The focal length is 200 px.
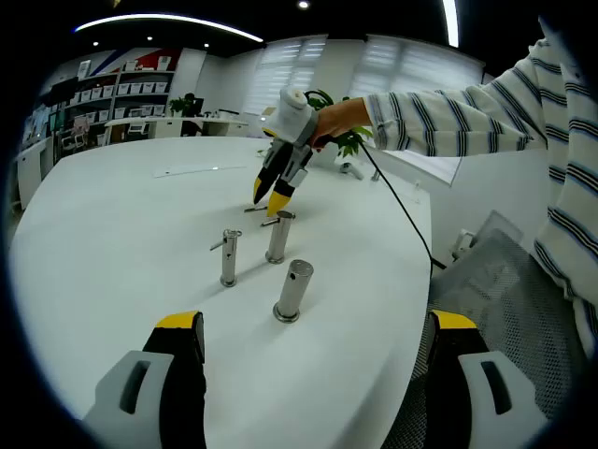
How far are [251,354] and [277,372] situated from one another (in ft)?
0.086

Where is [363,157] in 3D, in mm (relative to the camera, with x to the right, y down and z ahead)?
(663, -916, 2375)

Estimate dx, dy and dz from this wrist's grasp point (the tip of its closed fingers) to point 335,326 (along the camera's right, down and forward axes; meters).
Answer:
(0.021, 0.043, 0.071)

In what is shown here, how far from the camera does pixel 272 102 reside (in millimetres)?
2936

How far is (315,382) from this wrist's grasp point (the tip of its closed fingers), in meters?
0.069

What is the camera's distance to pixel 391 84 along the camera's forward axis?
1881 millimetres

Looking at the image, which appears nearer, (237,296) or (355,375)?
(355,375)

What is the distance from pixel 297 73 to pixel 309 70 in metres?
0.241

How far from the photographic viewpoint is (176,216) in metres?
0.256

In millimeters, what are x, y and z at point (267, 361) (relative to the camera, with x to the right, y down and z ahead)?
(-37, 110, 134)

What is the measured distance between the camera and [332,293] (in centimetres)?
22.9

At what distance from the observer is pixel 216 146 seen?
73.6 centimetres

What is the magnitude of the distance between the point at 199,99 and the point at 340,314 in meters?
3.864

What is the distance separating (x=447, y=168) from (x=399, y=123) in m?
2.216

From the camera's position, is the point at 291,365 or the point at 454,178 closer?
the point at 291,365

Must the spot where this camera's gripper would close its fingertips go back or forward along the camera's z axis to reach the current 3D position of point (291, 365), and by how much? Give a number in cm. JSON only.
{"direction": "forward", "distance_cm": 2.2}

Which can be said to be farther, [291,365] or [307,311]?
[307,311]

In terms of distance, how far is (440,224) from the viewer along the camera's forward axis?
2.009 meters

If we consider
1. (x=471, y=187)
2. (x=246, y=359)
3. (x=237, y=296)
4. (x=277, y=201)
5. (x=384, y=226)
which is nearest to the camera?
(x=246, y=359)

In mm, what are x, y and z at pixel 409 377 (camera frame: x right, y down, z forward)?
(100, 152, 142)

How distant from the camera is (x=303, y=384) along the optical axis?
123 mm

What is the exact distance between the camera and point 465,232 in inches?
59.20

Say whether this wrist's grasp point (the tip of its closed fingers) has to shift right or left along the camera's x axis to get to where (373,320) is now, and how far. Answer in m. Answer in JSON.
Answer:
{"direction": "right", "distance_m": 0.067}

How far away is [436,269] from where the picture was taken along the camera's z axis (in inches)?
77.14

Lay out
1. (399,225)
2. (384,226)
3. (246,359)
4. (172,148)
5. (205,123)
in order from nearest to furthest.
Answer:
(246,359)
(384,226)
(399,225)
(172,148)
(205,123)

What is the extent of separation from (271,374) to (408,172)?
2.439 m

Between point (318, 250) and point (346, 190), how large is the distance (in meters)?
0.401
